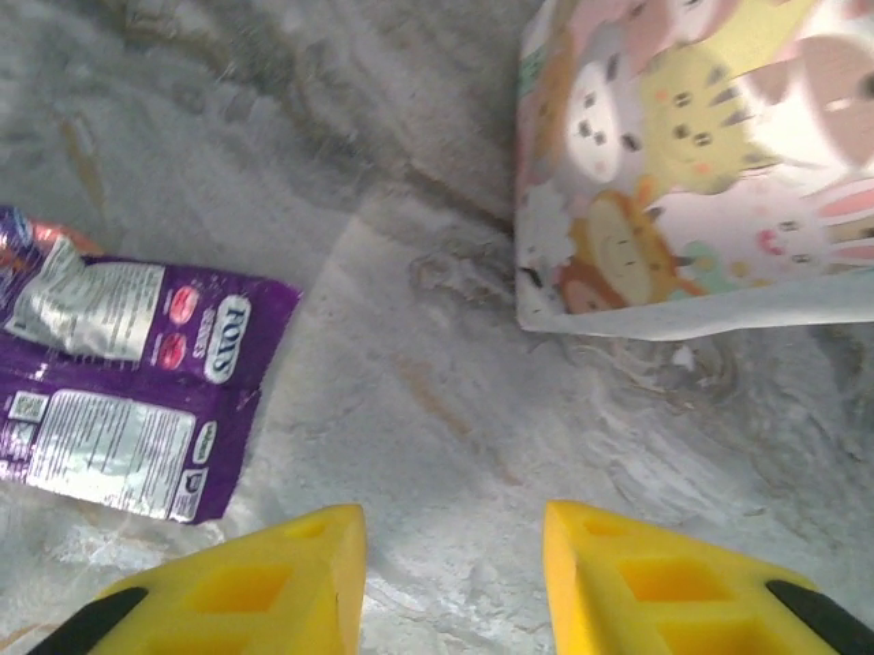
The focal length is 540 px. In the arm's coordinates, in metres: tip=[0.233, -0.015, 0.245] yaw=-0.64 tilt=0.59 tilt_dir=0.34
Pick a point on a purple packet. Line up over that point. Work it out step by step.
Purple packet: pixel (123, 375)
Spot straight below the gripper: (310, 402)
Gap right in the picture ≈ -0.091 m
Gap up in the picture ≈ 0.018 m
Picture right, in the arm's axes = (cos(yaw), sin(yaw)) = (cos(-0.64), sin(-0.64)) = (0.802, -0.597)
Picture up, in the arm's axes = (-sin(yaw), cos(yaw)) = (0.597, 0.802)
Move = gap right * picture right + gap up * picture up = -0.091 * (0.802, -0.597) + 0.018 * (0.597, 0.802) = (-0.062, 0.069) m
Target = tip + move = (0.233, -0.015) + (-0.062, 0.069) = (0.171, 0.054) m
Distance to move = sqrt((-0.062)^2 + 0.069^2) = 0.093 m
Lined up to begin with (within 0.02 m)? 0.093 >= 0.02, so no
